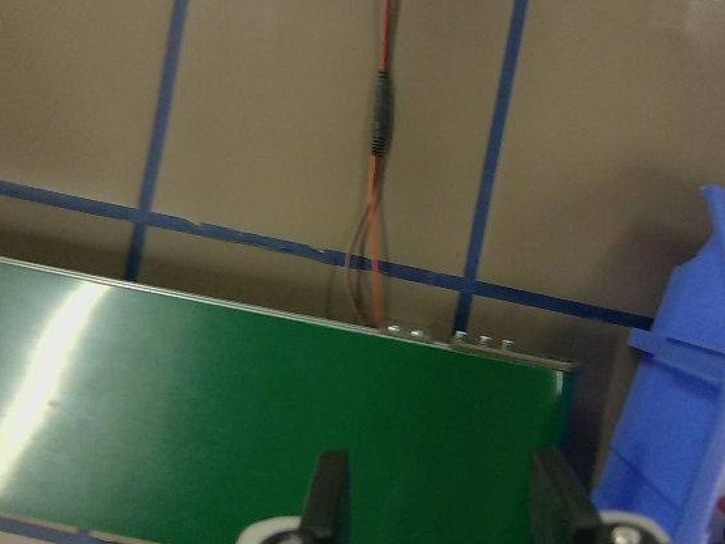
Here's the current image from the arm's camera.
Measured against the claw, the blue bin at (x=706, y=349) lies right.
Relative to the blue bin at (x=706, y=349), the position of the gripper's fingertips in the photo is lower.
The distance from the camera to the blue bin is 0.339m.
